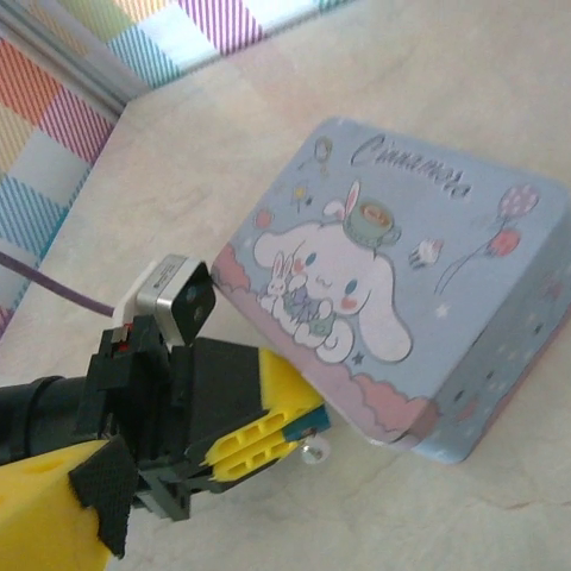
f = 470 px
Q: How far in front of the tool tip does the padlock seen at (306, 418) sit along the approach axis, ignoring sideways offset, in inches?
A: 4.4
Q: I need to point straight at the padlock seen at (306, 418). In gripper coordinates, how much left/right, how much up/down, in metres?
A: left by 0.025, down by 0.088
